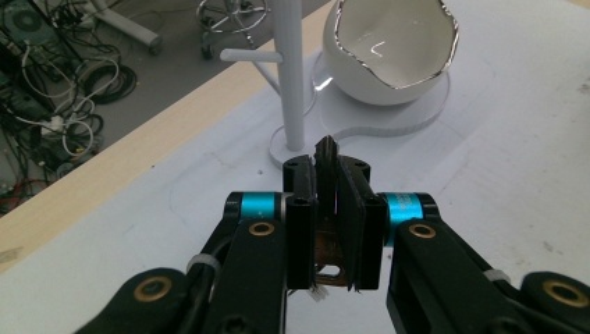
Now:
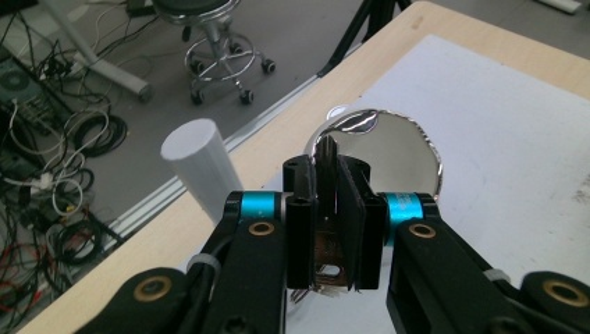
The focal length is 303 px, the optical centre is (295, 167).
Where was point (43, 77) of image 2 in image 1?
[55, 25]
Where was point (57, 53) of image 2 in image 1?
[68, 3]
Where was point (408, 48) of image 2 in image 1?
out of view
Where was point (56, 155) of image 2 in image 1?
[66, 100]
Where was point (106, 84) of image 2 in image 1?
[116, 36]
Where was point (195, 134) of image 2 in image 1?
moved
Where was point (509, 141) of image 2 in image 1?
[521, 44]
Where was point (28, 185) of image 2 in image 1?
[40, 125]
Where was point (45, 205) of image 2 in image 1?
[55, 145]
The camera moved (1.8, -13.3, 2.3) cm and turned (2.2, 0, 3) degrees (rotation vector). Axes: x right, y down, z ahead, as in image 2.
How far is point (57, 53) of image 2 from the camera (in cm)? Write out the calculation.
Same point in image 1: (68, 3)
Lens distortion: small
Corrected for the turn = (68, 3) rotated by (-2.2, 0, -3) degrees = (64, 29)
Parallax in y = 29 - 53 = -24 px
Pixels from centre = 29 - 167 = -138 px
Depth = (focal length × move down - pixels from centre × move ahead) / parallax = (303 × (-13.3) - (-138) × 2.3) / (-24) = (-4029.9 - (-317.4)) / (-24) = -3712.5 / (-24) = 154.7 cm
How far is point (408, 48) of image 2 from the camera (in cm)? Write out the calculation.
Same point in image 1: out of view, so can't triangulate
Depth by eye ≈ 52.5 cm
